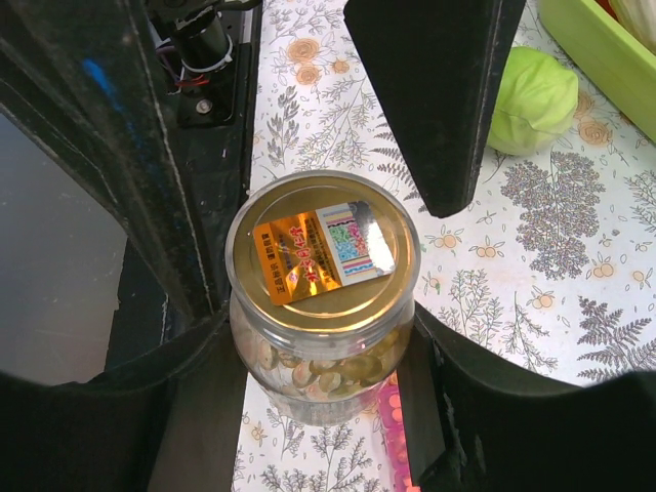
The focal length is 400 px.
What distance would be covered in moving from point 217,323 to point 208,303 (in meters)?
0.034

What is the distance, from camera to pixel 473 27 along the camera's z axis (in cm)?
9.5

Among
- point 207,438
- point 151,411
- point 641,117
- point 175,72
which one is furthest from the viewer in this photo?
point 175,72

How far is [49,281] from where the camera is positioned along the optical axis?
42.4 cm

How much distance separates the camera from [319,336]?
73 mm

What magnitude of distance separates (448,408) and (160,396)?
0.055 meters

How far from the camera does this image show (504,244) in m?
0.363

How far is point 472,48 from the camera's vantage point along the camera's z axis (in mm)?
97

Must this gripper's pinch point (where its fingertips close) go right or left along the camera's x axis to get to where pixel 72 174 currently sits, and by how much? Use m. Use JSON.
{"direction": "left", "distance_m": 0.052}

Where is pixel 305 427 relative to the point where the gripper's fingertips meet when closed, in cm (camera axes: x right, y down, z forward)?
(-1.7, 12.7, 18.1)

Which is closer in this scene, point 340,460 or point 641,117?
point 340,460

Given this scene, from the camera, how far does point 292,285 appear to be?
0.076 meters

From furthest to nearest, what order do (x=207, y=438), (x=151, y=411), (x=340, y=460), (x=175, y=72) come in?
(x=175, y=72) > (x=340, y=460) > (x=207, y=438) > (x=151, y=411)

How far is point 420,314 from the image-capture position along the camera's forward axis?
12.0cm

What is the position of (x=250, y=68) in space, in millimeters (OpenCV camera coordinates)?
(-95, -222, 488)

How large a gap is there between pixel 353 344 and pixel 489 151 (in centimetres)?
37.4

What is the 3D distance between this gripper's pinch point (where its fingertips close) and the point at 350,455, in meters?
0.224

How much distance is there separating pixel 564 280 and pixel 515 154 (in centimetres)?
12.2

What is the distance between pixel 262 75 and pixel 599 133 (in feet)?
1.206

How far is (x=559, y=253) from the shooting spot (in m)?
0.352

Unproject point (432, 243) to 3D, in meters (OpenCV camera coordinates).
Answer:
(0.096, -0.007, 0.373)

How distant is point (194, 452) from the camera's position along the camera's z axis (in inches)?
3.20

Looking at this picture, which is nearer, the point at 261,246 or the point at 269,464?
the point at 261,246

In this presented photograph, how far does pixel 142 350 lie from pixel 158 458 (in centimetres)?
35.0

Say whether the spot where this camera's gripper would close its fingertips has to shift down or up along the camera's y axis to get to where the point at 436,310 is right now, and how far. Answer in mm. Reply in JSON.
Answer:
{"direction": "down", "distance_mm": 33}

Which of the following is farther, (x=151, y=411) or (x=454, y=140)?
(x=454, y=140)

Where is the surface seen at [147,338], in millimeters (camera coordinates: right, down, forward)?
(-172, 84, 381)
